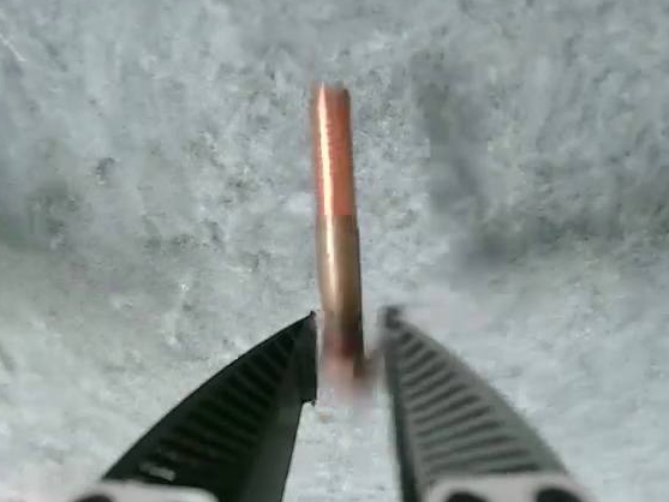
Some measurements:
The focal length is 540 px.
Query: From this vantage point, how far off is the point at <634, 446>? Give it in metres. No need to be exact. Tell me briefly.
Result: Somewhere near 0.23 metres.
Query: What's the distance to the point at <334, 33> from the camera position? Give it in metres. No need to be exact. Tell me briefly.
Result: I'd estimate 0.13 metres.
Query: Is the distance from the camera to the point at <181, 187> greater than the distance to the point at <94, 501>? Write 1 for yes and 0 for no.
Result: 1
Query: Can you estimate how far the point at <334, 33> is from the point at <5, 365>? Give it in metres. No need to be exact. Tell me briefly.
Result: 0.17 metres or so.
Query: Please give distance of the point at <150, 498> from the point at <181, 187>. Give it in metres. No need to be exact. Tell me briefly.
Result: The distance is about 0.10 metres.
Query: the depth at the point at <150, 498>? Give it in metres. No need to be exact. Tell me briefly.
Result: 0.07 metres from the camera.
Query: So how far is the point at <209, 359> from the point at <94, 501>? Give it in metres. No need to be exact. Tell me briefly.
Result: My estimate is 0.13 metres.
